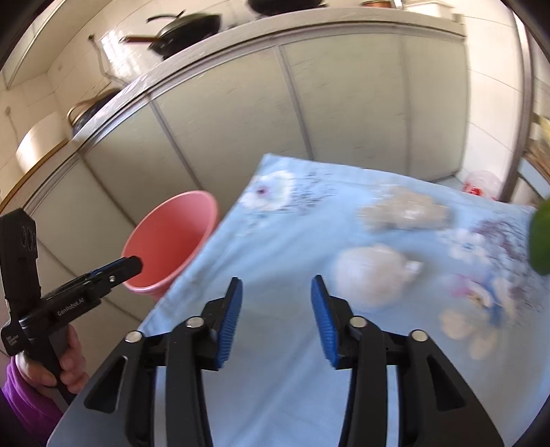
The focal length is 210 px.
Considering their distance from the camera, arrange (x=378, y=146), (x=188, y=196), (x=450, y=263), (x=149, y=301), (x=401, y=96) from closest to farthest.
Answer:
(x=450, y=263) < (x=188, y=196) < (x=401, y=96) < (x=378, y=146) < (x=149, y=301)

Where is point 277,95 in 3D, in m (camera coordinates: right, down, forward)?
(0.008, -0.365, 0.531)

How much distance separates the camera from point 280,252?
0.805 ft

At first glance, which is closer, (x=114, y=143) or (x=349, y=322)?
(x=349, y=322)

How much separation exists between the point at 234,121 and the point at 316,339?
0.593 m

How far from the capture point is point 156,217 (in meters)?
0.409

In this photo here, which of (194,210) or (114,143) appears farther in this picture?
(114,143)

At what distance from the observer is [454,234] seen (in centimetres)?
17.8

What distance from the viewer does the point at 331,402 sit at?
0.402 feet

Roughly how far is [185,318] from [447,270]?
289 mm

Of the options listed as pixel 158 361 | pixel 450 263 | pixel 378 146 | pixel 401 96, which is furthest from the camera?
pixel 378 146

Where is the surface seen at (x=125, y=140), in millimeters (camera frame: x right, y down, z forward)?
(-494, -277, 542)

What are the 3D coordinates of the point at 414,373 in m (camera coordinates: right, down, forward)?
(0.046, 0.049, 0.045)

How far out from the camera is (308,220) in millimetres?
264

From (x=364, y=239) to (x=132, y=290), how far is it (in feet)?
1.071

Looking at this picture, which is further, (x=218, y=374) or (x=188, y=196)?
(x=188, y=196)

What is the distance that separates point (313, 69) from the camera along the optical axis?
479 millimetres

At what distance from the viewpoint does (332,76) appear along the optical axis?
49.4 centimetres

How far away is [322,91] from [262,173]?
0.383m

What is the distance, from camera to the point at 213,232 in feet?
0.977

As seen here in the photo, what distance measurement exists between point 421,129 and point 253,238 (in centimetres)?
77.1

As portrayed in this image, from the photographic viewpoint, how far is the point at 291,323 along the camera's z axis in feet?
0.606

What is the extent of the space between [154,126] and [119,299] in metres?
0.606
